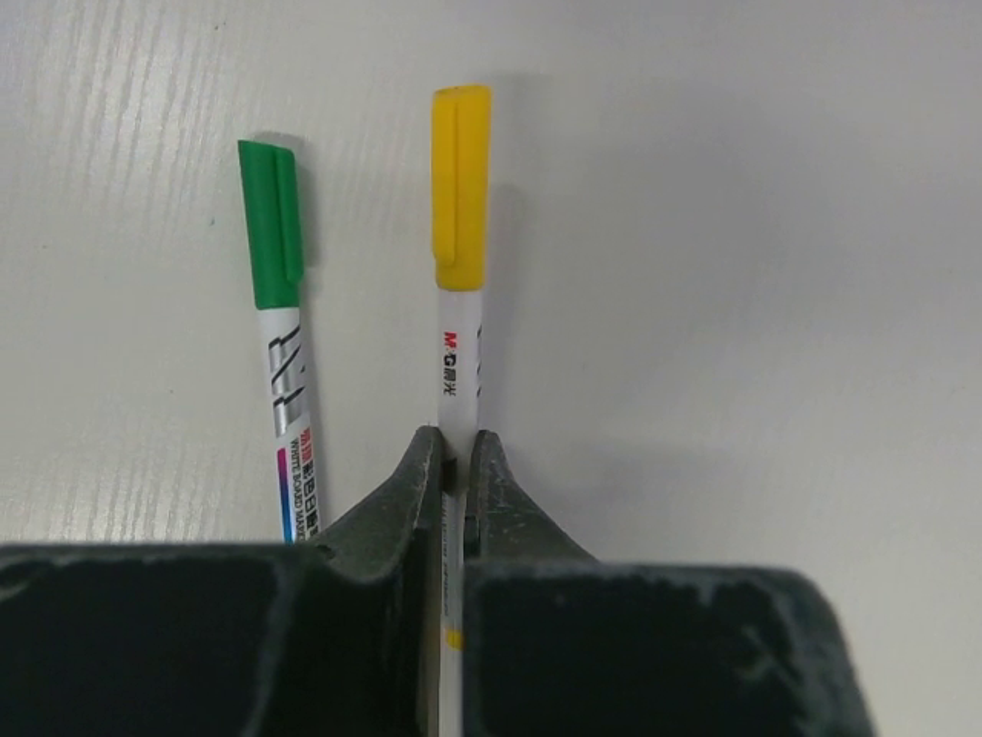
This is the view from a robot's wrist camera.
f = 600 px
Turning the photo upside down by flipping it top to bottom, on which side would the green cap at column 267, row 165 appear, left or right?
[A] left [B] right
A
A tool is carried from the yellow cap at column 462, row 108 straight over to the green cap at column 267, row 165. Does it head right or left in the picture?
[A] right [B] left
B
